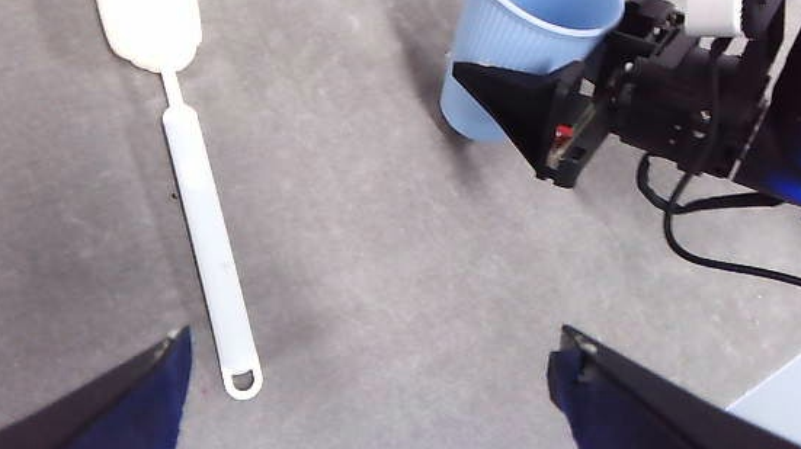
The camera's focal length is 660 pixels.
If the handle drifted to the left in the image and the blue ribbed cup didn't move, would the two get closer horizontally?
no

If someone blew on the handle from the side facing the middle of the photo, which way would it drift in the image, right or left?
left

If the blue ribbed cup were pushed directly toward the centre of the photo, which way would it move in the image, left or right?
left

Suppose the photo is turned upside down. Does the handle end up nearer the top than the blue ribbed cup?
yes

